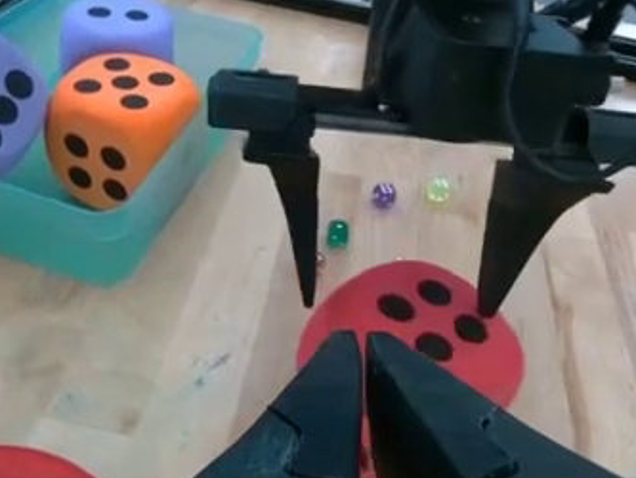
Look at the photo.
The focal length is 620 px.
Input: Robot, how far are your fingertips from the teal tray at (52, 228), in inches?
Output: 10.9 inches
Input: How far does the TCP still need to travel forward to reach the level of the cube at (339, 234), in inches?
Output: 11.8 inches
